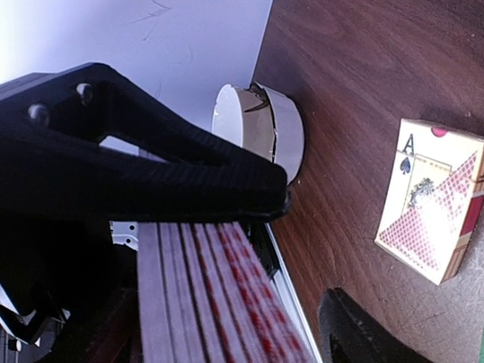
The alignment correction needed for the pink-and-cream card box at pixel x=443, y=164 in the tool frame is 12.5cm right and 1.8cm up.
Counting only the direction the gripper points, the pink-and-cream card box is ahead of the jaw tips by 6.8cm.
